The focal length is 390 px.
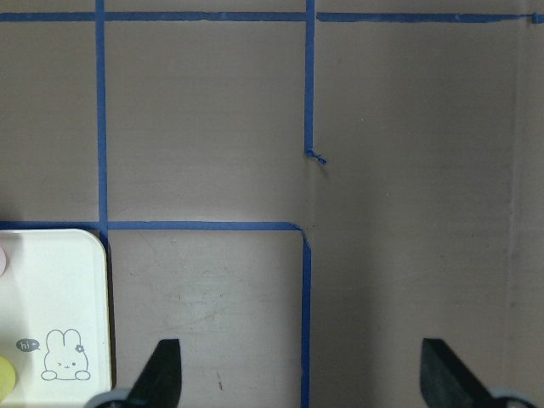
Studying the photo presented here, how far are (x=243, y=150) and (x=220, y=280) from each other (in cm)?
15.8

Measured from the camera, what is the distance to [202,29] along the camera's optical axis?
453 mm

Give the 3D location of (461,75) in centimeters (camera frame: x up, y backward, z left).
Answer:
(15.0, -45.4, -21.6)

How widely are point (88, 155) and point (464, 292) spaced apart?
47.3 centimetres

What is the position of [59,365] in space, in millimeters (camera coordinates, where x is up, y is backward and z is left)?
(-194, -476, 259)

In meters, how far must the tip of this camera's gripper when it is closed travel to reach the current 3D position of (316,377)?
0.353

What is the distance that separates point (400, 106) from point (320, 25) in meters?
0.132

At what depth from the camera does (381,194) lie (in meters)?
0.463

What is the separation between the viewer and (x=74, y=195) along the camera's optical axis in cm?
46.5

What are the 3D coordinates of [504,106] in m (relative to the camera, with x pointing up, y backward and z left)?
(0.115, -0.456, -0.267)

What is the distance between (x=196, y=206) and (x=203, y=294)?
10.5 centimetres

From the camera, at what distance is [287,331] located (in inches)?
18.64

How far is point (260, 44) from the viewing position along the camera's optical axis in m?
0.453

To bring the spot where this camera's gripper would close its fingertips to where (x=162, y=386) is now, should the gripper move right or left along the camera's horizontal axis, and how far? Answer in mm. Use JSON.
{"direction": "left", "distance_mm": 47}

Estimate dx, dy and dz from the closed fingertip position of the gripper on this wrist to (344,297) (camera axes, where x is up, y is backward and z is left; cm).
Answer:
(-5.3, -31.0, -7.2)

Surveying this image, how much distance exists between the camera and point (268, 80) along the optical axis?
456 millimetres

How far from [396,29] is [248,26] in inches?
6.67

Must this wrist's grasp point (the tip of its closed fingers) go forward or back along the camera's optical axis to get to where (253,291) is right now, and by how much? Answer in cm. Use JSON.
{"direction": "forward", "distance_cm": 31.1}

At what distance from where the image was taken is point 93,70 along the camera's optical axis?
0.456 meters

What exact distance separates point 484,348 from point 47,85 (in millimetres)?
605

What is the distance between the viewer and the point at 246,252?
0.468 m

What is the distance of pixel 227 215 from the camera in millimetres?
466
